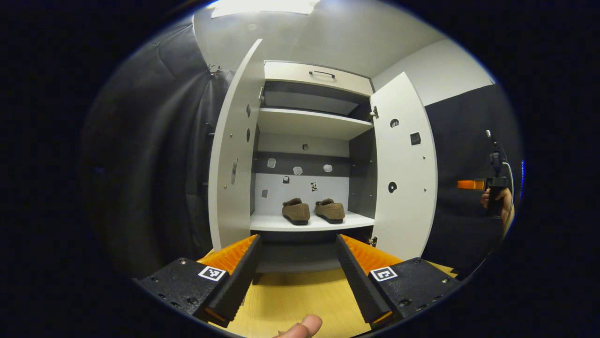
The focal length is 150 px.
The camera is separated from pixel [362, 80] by 543 mm.
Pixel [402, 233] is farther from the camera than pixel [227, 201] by 96 mm.
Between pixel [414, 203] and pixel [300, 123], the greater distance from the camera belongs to pixel [300, 123].
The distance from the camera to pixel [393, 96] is 393 mm.
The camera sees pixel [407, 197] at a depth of 350 mm.
